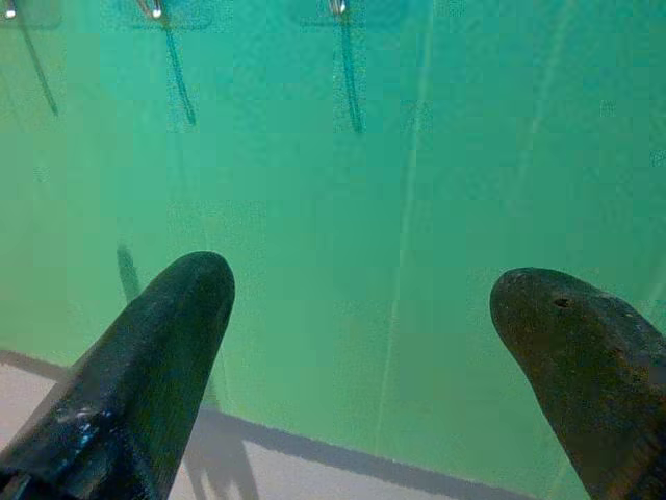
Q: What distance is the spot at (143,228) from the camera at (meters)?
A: ~0.271 m
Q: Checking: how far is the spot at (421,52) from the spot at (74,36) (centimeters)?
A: ~18.0 cm
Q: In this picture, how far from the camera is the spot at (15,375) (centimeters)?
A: ~45.0 cm
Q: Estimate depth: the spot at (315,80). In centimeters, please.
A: ~19.5 cm
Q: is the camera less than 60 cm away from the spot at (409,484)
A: Yes
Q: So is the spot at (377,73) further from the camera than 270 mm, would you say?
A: No
